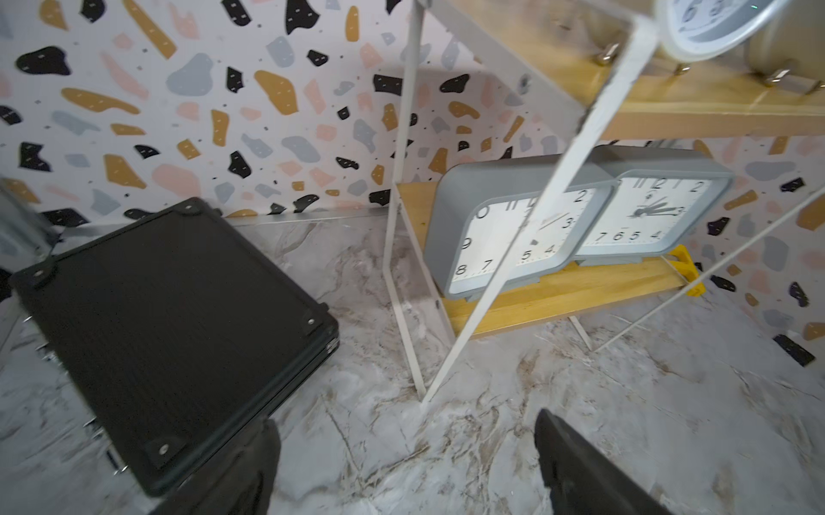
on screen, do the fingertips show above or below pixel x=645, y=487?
above

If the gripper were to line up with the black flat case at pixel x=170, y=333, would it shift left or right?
left

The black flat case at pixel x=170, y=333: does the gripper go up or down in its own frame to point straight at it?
down

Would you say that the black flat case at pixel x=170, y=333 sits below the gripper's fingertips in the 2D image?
no

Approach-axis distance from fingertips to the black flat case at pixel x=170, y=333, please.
175 mm

